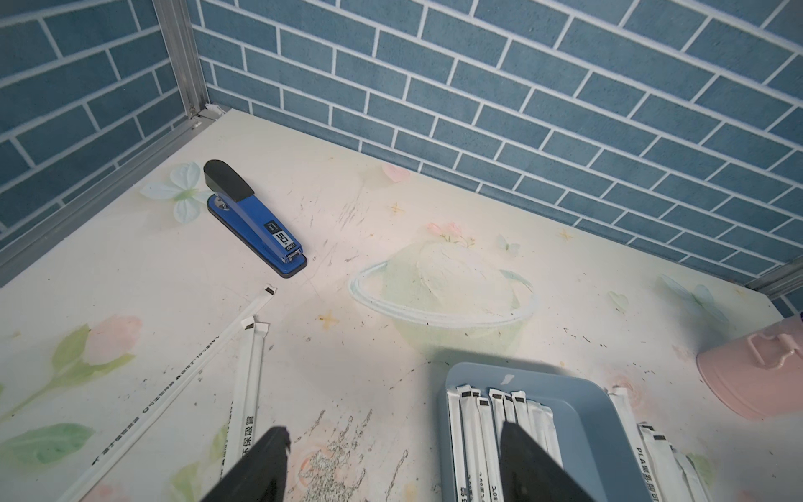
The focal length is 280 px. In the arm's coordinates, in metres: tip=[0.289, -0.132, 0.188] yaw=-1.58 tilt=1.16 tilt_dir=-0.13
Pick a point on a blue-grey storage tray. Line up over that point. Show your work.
Blue-grey storage tray: at (600, 464)
Going straight down, the gripper lands at: (333, 477)
Offset right in the picture ≈ 0.264 m
Offset up in the picture ≈ 0.012 m
Picture right, in the arm's axes = (cos(yaw), sin(yaw)) = (cos(-1.58), sin(-1.58)) = (-0.009, -1.000)
Picture up, in the arm's axes = (-sin(yaw), cos(yaw)) = (1.000, -0.009)
Move = offset right * picture right + offset up * picture up = 0.264 * (-0.009, -1.000) + 0.012 * (1.000, -0.009) = (0.010, -0.264) m
New position = tip + move = (0.289, -0.132) + (0.010, -0.264) = (0.299, -0.396) m
Length of the move = sqrt(0.010^2 + (-0.264)^2) = 0.264 m
Already lined up (within 0.02 m)? 0.264 >= 0.02, so no
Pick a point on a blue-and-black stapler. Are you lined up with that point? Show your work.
Blue-and-black stapler: at (235, 206)
Going straight down, the gripper lands at: (333, 477)
Offset right in the picture ≈ -0.145 m
Offset up in the picture ≈ 0.233 m
Picture right, in the arm's axes = (cos(yaw), sin(yaw)) = (cos(-1.58), sin(-1.58)) = (-0.009, -1.000)
Picture up, in the arm's axes = (-sin(yaw), cos(yaw)) = (1.000, -0.009)
Move = offset right * picture right + offset up * picture up = -0.145 * (-0.009, -1.000) + 0.233 * (1.000, -0.009) = (0.234, 0.143) m
New position = tip + move = (0.289, -0.132) + (0.234, 0.143) = (0.523, 0.011) m
Length of the move = sqrt(0.234^2 + 0.143^2) = 0.274 m
Lined up (within 0.02 m)? 0.274 >= 0.02, so no
